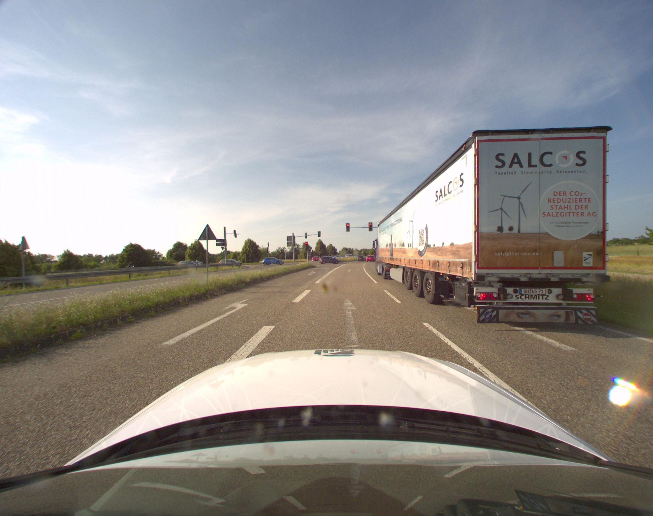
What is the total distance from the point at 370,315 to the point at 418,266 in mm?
3340

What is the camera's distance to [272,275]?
59.9 feet

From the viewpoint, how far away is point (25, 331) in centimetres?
427

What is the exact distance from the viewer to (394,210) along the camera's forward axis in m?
12.5

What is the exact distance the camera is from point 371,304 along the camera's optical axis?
7.76 m

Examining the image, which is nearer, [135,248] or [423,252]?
[423,252]

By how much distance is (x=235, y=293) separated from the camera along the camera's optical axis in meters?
10.4

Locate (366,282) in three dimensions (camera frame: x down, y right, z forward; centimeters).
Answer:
(148, 210, 1427)

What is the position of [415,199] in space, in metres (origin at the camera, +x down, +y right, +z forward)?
(-2.09, 3.12, 9.03)

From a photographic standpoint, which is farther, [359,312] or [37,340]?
[359,312]

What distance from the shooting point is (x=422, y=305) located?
24.7 feet

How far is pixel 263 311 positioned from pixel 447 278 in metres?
5.26

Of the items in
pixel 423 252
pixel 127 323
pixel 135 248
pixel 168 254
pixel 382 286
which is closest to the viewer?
pixel 127 323

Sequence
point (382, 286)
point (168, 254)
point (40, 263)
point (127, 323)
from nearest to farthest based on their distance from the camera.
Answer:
1. point (127, 323)
2. point (382, 286)
3. point (40, 263)
4. point (168, 254)

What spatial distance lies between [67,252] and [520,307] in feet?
308

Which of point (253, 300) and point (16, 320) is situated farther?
point (253, 300)

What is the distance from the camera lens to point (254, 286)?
13.2 metres

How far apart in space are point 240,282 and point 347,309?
313 inches

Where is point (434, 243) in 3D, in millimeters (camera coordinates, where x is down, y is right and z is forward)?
(-372, 2994, 7050)

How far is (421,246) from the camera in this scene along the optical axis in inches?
323

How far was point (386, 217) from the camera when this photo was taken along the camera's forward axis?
14.9m

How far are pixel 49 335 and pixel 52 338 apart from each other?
0.41ft

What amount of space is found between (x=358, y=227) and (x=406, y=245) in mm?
29971
